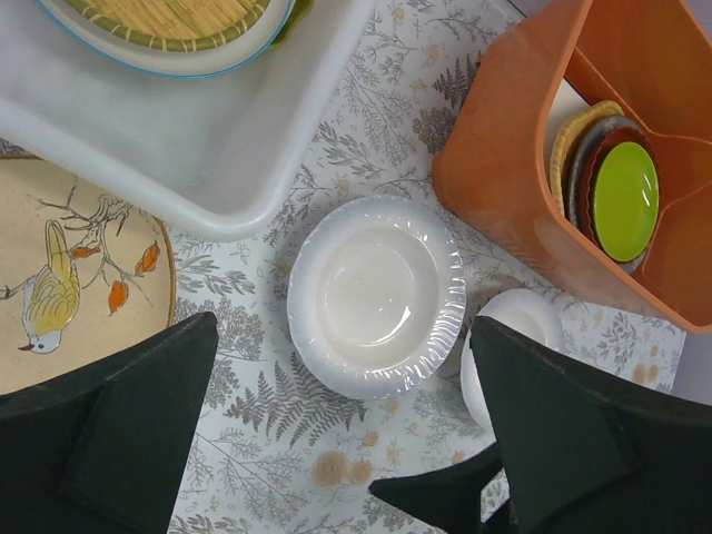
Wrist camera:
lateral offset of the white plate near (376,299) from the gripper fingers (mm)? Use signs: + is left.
-32
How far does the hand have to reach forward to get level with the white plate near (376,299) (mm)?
198
